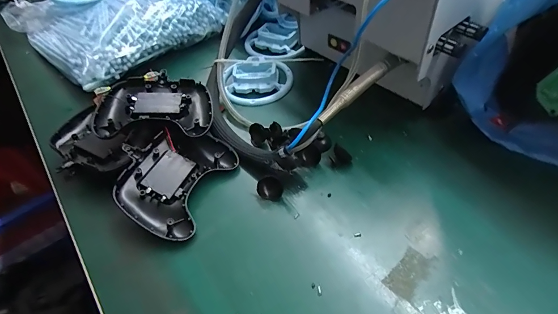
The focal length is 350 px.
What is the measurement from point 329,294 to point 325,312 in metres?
0.01

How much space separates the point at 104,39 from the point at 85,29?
0.12 metres

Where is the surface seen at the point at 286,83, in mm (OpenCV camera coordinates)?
(11, -102, 481)

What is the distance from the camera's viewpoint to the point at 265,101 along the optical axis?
0.46 metres

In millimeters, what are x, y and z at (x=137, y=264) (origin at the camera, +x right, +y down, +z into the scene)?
(-133, 101, 326)

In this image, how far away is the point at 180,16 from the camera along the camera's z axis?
532mm

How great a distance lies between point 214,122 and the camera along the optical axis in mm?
389

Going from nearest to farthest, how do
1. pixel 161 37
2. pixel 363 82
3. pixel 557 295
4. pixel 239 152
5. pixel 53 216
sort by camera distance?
pixel 557 295, pixel 363 82, pixel 239 152, pixel 161 37, pixel 53 216

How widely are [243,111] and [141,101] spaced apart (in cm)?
12.7

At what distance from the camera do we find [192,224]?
33.1cm

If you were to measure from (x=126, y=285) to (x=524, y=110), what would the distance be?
0.45 m

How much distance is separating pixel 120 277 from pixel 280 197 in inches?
6.58

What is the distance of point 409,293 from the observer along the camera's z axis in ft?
0.93

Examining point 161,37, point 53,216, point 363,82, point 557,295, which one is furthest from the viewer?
point 53,216

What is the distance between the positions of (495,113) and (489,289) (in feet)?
0.65

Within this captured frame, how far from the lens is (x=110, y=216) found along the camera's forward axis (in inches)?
14.12

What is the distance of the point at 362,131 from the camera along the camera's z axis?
1.349ft

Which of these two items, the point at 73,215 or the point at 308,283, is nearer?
the point at 308,283

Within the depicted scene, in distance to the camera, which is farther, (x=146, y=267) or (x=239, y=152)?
(x=239, y=152)

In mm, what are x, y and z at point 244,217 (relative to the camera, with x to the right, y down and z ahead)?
(-35, 60, 345)

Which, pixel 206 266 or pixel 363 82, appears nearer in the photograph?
pixel 206 266

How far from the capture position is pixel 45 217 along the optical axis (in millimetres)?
841

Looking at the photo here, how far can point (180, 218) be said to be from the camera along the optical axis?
34.2 centimetres
